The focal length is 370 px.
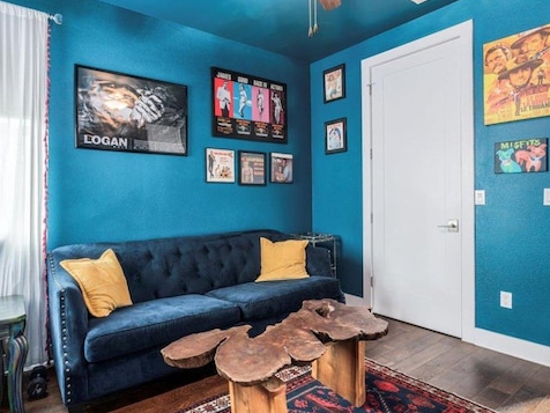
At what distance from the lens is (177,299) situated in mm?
2677

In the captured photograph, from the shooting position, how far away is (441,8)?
313 cm

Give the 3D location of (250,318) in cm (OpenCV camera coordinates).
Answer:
(-17, 78, 261)

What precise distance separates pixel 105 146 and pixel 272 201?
1.75 meters

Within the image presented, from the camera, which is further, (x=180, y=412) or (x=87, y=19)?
(x=87, y=19)

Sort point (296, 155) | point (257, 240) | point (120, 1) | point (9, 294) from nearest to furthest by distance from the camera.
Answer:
point (9, 294), point (120, 1), point (257, 240), point (296, 155)

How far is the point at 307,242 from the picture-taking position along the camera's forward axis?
3.48m

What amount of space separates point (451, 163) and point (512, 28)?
3.43ft

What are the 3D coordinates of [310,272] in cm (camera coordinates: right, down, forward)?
(31, 59, 333)

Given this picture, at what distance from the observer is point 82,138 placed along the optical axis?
110 inches

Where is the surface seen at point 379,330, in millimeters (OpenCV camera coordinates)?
(542, 641, 1951)

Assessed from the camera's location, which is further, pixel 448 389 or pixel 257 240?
pixel 257 240

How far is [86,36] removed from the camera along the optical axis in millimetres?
2813

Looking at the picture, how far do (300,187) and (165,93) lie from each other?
1.80 m

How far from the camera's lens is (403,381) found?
2374 millimetres

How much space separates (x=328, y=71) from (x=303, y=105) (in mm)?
460

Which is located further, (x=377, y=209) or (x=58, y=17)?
(x=377, y=209)

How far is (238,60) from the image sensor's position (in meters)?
3.72

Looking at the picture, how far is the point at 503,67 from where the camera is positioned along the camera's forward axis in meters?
2.78

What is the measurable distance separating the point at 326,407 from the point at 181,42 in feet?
10.1

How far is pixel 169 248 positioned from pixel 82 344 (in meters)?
1.12

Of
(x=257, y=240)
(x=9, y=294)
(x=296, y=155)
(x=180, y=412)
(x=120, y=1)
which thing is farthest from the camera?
(x=296, y=155)

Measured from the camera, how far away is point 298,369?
2561mm
